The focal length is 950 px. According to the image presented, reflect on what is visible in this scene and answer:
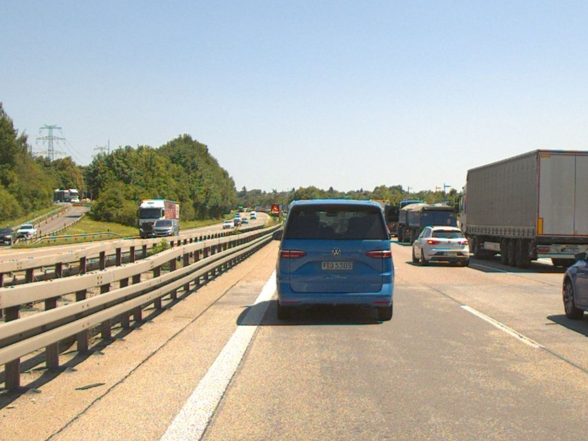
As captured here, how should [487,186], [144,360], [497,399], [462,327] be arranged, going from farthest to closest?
[487,186] → [462,327] → [144,360] → [497,399]

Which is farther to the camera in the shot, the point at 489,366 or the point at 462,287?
the point at 462,287

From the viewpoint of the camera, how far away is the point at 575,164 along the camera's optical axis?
1234 inches

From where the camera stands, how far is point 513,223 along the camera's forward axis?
31585 millimetres

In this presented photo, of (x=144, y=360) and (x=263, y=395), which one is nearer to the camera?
(x=263, y=395)

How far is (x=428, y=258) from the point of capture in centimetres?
3447

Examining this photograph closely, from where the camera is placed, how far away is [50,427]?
7344 millimetres

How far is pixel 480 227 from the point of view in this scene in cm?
4097

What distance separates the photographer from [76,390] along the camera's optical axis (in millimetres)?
9019

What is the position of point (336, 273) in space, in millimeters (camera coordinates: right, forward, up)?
(634, 14355, -770)

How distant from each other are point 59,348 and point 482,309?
351 inches

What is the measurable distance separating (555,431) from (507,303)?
11.4 meters

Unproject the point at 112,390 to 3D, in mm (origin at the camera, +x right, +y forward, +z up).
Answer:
(-1696, 9001, -1514)

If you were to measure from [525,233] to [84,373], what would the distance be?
995 inches

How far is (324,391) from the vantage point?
871cm

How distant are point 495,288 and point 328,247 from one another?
9.08 meters

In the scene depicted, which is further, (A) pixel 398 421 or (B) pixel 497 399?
(B) pixel 497 399

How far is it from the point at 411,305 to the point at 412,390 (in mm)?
9135

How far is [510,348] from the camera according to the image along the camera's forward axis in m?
11.7

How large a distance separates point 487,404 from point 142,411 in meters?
2.89

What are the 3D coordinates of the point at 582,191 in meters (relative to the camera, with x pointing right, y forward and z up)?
(9.67, 31.35, 0.93)

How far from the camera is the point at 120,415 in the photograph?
305 inches

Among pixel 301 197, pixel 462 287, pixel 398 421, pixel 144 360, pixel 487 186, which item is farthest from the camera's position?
pixel 487 186
